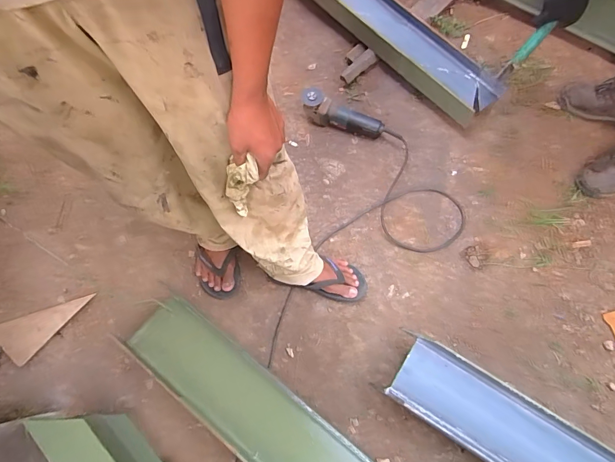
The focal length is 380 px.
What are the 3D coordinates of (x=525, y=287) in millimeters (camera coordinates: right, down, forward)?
(590, 151, 979)

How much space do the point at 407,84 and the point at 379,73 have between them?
4.30 inches

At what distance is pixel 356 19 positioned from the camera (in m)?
1.320

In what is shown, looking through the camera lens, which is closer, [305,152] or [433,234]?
[433,234]

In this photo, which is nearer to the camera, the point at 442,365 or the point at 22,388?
the point at 442,365

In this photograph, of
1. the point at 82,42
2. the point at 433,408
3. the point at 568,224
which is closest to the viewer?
the point at 82,42

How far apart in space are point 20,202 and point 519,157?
1.538 metres

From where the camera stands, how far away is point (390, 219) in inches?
41.48

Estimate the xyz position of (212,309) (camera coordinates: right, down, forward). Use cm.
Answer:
(-24.8, 20.8, 102.0)

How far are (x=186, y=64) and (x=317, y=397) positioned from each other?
76.9 cm

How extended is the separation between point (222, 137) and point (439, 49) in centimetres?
92.8

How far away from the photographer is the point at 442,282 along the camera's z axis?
3.262ft

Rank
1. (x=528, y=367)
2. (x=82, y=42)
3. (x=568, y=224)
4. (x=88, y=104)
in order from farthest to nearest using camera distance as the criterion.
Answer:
(x=568, y=224) > (x=528, y=367) > (x=88, y=104) > (x=82, y=42)

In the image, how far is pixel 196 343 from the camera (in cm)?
83.6

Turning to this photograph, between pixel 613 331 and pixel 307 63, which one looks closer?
pixel 613 331

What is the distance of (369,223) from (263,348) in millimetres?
438

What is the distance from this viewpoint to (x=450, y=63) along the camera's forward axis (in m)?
1.163

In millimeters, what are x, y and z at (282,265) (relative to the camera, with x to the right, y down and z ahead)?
(-54, 80, 870)

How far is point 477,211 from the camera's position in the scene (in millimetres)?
1063

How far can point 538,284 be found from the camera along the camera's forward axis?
978 mm

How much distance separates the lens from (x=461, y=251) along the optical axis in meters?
1.029

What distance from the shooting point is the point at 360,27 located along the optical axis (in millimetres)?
1310

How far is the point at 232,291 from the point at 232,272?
53mm
